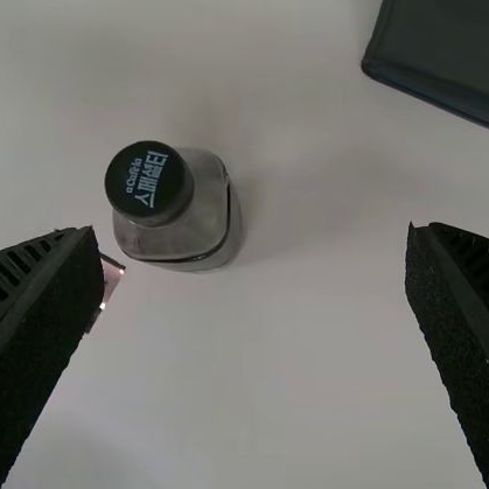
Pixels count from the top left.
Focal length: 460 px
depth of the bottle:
21.4 centimeters
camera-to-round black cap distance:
21.6 centimeters
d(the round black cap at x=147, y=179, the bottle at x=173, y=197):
1.6 centimeters
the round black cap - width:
4.1 centimeters
